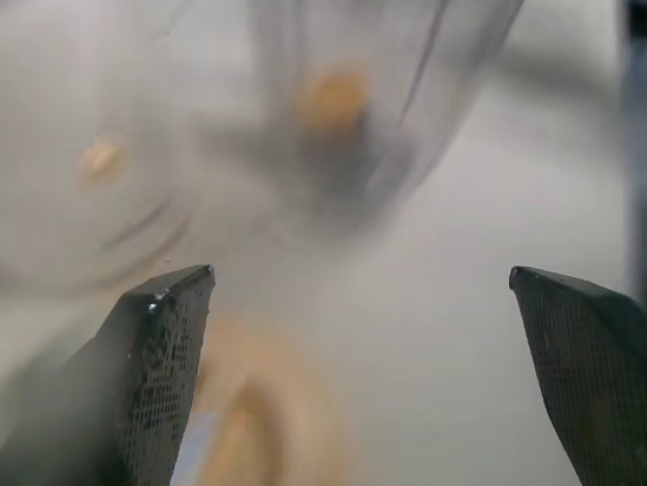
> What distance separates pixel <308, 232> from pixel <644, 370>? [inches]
8.8 in
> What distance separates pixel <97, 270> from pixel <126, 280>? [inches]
0.8 in
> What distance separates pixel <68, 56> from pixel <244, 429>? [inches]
6.4 in
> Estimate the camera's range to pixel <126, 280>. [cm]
25.3 cm
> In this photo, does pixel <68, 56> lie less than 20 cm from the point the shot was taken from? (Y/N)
Y
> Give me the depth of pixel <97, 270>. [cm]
23.6 cm
